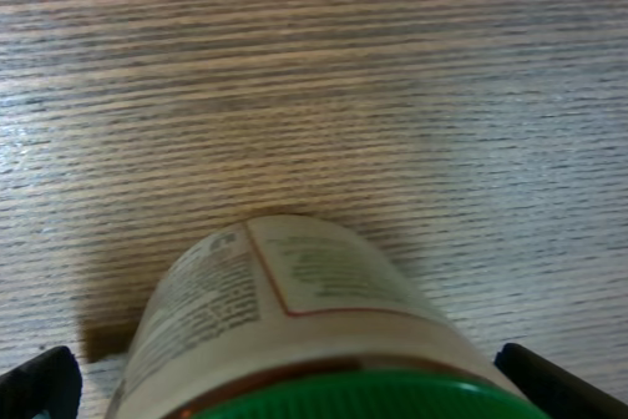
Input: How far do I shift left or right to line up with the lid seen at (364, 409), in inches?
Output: right by 0.4 inches
